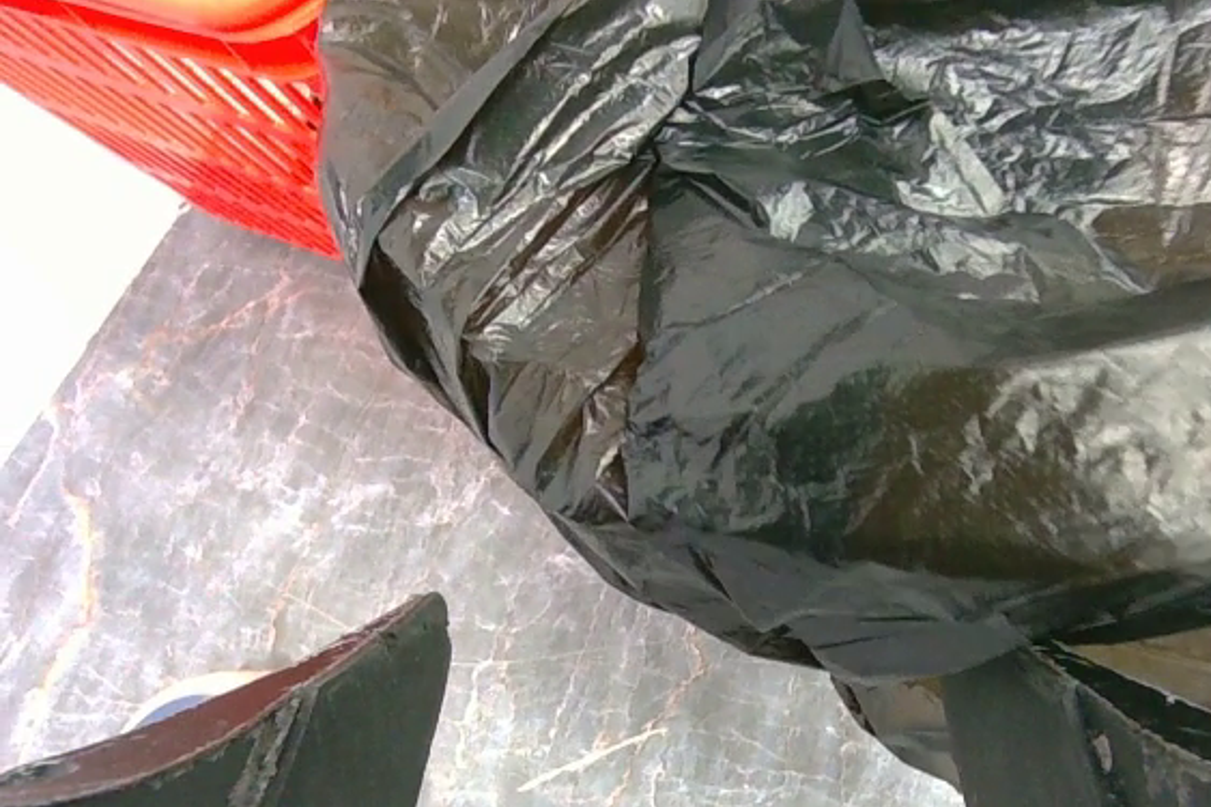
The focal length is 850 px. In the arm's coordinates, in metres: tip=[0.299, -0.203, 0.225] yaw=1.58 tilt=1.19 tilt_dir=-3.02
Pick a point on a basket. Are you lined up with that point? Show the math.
Basket: at (198, 87)
Where the gripper would land if it went straight down: (689, 619)
Offset right in the picture ≈ -0.141 m
Offset up in the picture ≈ 0.154 m
Picture right, in the arm's axes = (cos(yaw), sin(yaw)) = (cos(1.58), sin(1.58)) = (-0.009, 1.000)
Picture up, in the arm's axes = (-sin(yaw), cos(yaw)) = (-1.000, -0.009)
Move = offset right · picture right + offset up · picture up = -0.141 · (-0.009, 1.000) + 0.154 · (-1.000, -0.009) = (-0.153, -0.142) m
Goal = tip + move = (0.299, -0.203) + (-0.153, -0.142) = (0.146, -0.345) m
Distance to move = √((-0.153)² + (-0.142)²) = 0.209 m
Lined up (within 0.02 m)? 0.209 ≥ 0.02, so no
